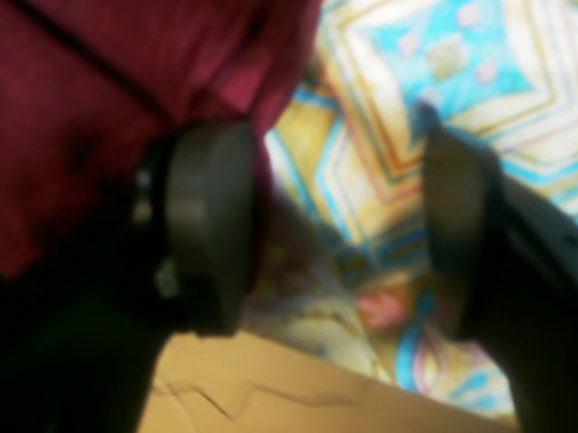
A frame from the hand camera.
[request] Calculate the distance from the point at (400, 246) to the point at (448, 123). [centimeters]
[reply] ~3.3 centimeters.
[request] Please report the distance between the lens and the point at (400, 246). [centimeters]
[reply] ~12.2 centimeters.
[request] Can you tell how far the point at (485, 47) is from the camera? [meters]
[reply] ~0.098 meters.
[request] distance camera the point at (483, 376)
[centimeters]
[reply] ~13.3 centimeters.
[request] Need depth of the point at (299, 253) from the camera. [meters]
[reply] ~0.128 meters.
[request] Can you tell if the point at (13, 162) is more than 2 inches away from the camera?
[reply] Yes.
